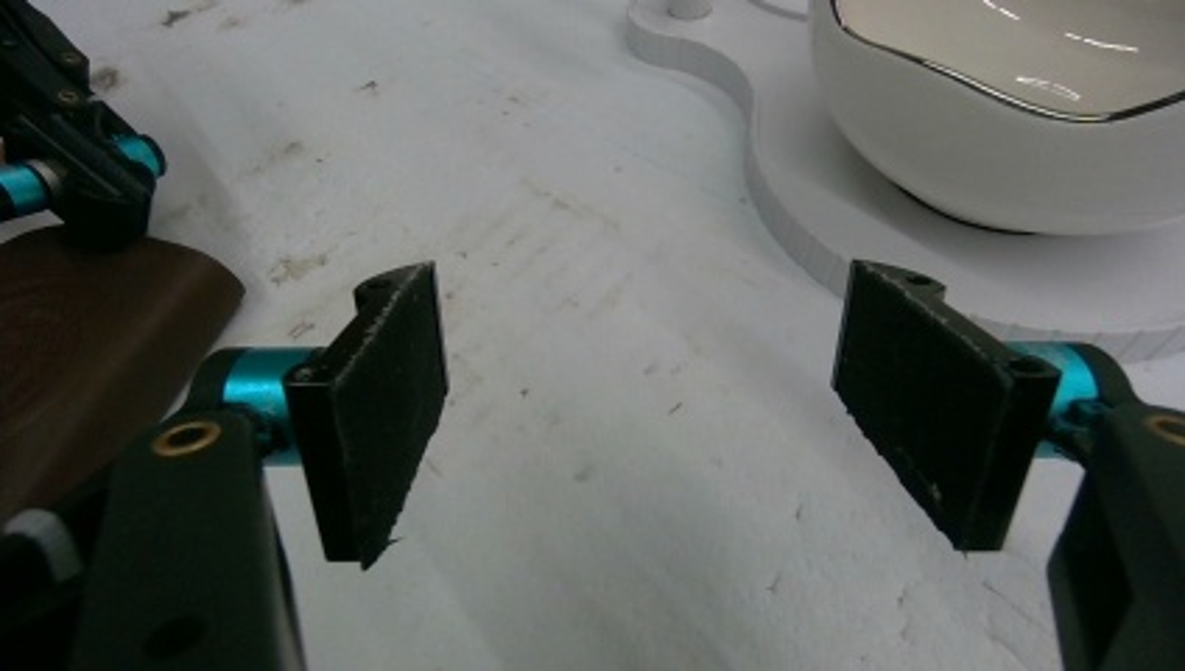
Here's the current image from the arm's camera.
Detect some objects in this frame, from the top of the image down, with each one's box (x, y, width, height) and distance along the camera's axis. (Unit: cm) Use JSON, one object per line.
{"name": "white ceramic bowl", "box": [810, 0, 375, 235], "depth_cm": 13.1}
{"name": "white wavy board", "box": [629, 0, 556, 361], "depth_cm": 20.2}

